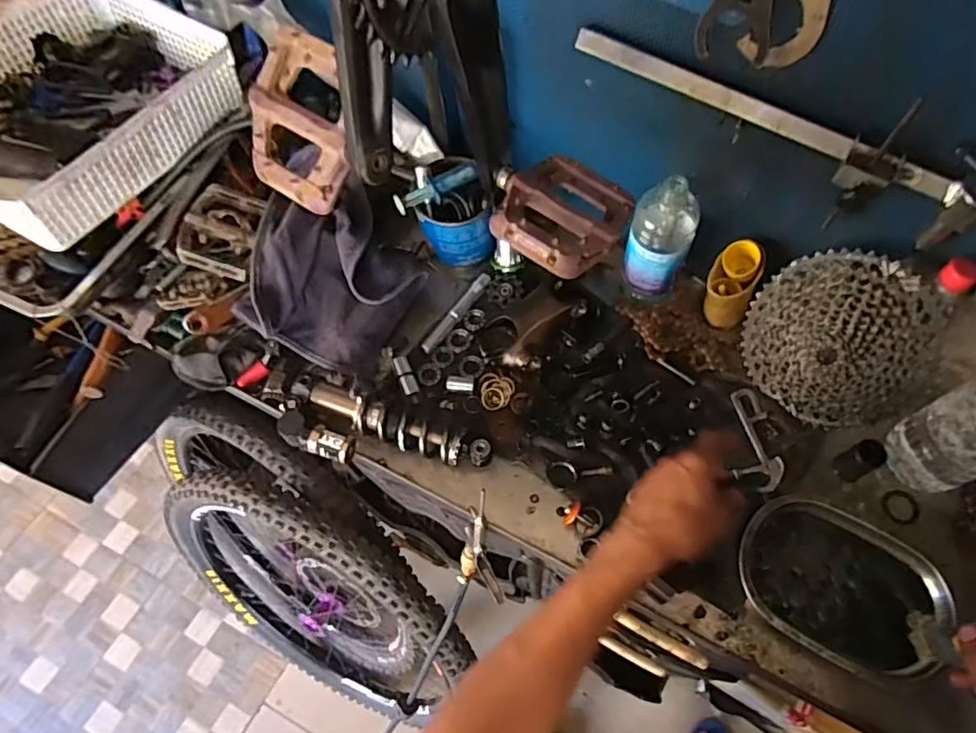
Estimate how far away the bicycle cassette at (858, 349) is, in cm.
61.4
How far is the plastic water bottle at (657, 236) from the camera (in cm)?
68.4
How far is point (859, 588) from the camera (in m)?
0.580
